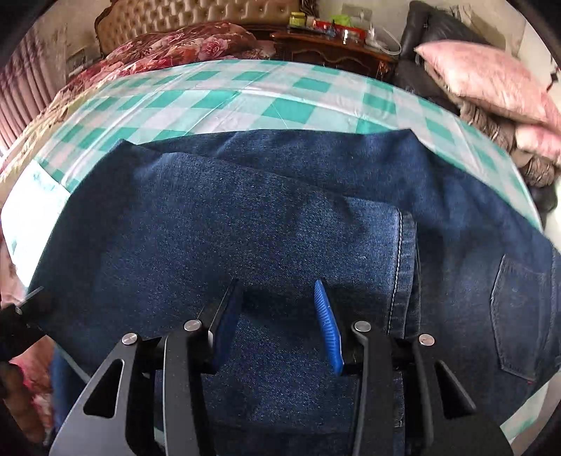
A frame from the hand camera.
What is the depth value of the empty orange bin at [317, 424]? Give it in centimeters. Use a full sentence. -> The camera can't see the empty orange bin from here.
Give me the depth of pixel [184, 133]. Give it in centimeters. Use a full sentence. -> Pixel [184, 133] lies at roughly 21.7 centimeters from the camera.
Is it more than 6 centimeters from the camera to pixel [103, 201]? True or false? -> true
Give a pixel on any jeans, and its distance along the optical axis in centimeters. -> [280, 210], 14.3 centimeters
